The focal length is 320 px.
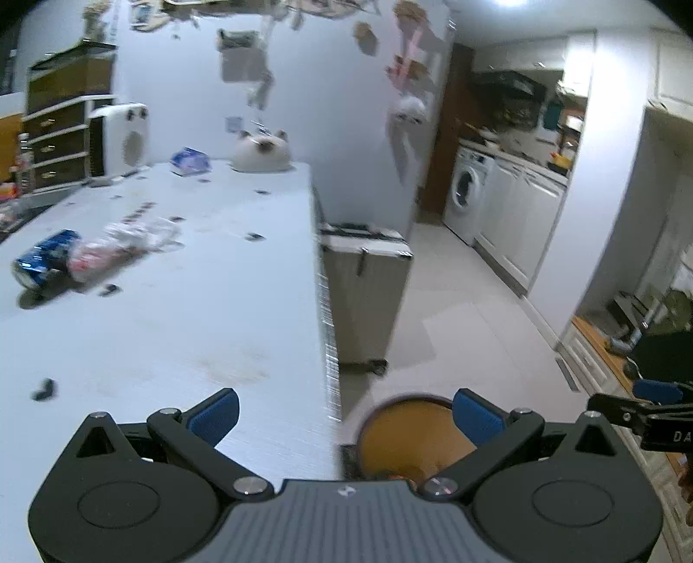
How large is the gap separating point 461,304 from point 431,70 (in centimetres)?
134.3

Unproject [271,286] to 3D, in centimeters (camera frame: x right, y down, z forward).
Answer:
(-8.4, -3.3, 35.7)

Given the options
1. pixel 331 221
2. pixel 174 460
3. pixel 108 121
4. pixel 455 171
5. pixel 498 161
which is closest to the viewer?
pixel 174 460

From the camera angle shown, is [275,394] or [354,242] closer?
[275,394]

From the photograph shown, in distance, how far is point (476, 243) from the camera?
2.611m

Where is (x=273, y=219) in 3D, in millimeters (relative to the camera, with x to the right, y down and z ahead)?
(-125, -166, 533)

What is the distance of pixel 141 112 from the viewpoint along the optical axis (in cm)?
68.5

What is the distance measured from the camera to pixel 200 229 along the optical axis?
1.546 ft

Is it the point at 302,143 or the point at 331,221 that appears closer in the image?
the point at 302,143

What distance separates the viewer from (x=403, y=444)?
2.112 feet

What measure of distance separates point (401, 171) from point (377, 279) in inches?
16.11

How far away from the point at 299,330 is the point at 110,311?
0.211 metres

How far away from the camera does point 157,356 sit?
24.5 centimetres

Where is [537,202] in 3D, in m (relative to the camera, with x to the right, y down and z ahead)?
(1.262, -0.754, 1.774)

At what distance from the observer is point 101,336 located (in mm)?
249

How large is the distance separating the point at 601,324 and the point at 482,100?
2.571 meters

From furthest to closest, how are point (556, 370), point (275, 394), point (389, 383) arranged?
point (556, 370) > point (389, 383) > point (275, 394)

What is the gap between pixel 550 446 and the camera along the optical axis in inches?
3.16

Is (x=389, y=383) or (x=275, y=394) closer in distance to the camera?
(x=275, y=394)

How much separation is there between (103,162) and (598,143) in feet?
7.118

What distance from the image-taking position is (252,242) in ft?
1.478

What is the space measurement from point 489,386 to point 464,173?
2.125m

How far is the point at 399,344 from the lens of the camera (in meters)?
1.496
